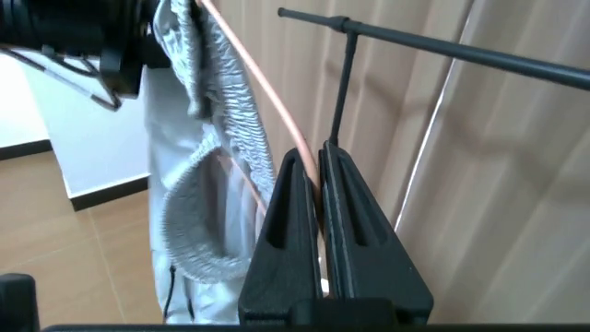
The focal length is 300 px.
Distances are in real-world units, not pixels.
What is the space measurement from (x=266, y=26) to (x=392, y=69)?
0.526 metres

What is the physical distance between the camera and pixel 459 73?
0.626 m

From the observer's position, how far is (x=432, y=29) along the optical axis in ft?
2.192

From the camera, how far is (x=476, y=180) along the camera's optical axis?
724 millimetres

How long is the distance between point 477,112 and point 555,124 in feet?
0.465

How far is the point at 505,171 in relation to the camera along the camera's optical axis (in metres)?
0.650

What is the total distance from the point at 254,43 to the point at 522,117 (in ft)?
2.973

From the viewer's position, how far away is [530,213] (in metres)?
0.643

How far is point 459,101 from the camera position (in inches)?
25.63

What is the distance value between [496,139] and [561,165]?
0.124m

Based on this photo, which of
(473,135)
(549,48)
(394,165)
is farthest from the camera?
(394,165)

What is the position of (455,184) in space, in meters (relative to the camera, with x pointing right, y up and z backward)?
(0.415, -0.045, -0.762)

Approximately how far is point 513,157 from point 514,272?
0.997ft

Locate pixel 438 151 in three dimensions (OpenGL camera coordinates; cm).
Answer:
(35.1, 3.8, -72.4)

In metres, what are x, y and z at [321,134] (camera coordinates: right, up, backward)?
(0.094, 0.111, -1.014)

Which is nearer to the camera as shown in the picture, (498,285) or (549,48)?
(549,48)

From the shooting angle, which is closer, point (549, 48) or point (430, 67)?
point (549, 48)

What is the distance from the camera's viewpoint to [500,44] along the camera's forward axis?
58.1cm

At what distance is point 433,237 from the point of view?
2.840 feet

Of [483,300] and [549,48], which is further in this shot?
[483,300]

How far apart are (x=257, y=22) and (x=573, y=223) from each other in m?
1.064

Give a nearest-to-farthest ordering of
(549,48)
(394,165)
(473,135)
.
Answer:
(549,48)
(473,135)
(394,165)

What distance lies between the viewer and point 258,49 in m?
1.145
